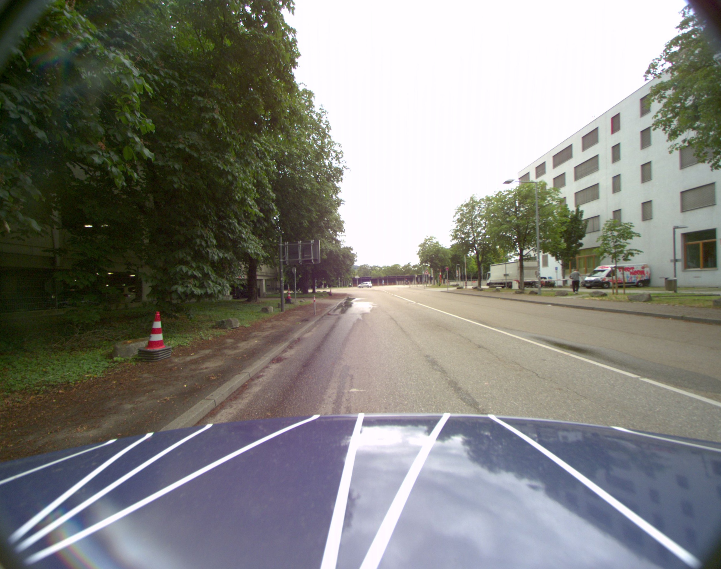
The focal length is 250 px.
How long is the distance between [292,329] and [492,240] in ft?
77.5

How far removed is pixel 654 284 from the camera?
83.7ft

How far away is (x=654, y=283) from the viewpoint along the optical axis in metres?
25.5

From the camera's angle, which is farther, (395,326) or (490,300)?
(490,300)

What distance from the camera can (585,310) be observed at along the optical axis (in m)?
11.4

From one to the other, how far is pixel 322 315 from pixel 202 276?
7.07 m

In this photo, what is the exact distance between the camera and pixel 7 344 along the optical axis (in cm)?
598

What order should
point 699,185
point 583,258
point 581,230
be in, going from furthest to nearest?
point 583,258, point 581,230, point 699,185

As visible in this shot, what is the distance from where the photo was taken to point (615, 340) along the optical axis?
21.3 feet

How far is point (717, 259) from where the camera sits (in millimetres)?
20947

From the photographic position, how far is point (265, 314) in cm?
1267

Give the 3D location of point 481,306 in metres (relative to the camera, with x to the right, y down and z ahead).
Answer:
(7.18, 1.12, 15.19)

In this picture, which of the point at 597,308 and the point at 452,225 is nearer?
the point at 597,308

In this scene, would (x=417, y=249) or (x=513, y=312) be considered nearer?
(x=513, y=312)

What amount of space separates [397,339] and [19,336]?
33.8 ft

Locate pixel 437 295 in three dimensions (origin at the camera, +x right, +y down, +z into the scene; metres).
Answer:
(7.78, 0.84, 26.17)

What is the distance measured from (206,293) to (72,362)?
2.77 m

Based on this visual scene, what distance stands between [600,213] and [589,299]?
25.2 metres

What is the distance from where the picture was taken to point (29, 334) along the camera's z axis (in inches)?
280

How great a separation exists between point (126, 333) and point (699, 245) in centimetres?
3964

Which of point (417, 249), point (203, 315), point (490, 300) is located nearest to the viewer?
point (203, 315)

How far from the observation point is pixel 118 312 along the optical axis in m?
11.8

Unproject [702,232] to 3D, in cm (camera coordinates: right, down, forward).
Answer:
(3134, -505, 2330)
